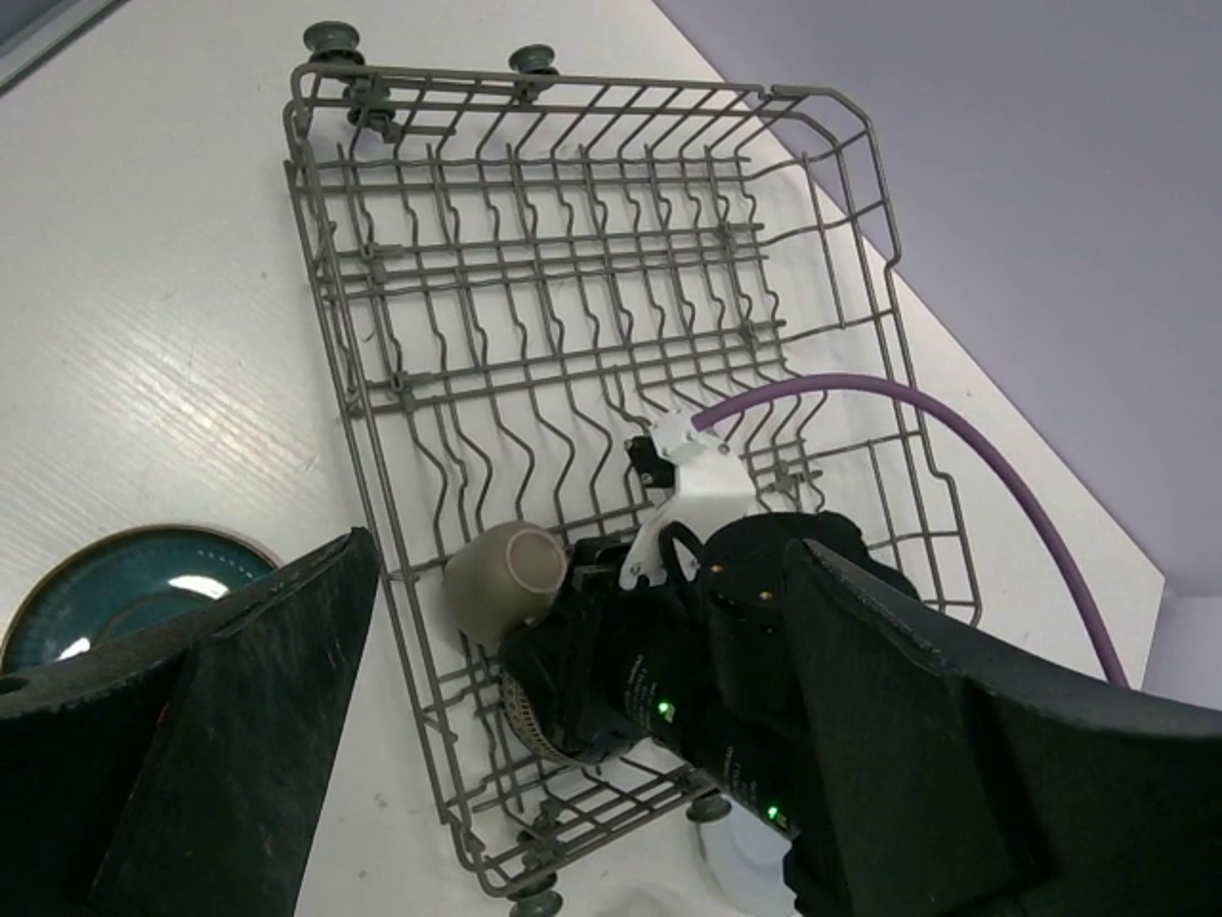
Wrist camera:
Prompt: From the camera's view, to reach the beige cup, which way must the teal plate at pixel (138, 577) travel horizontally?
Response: right

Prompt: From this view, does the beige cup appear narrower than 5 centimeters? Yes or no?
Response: no

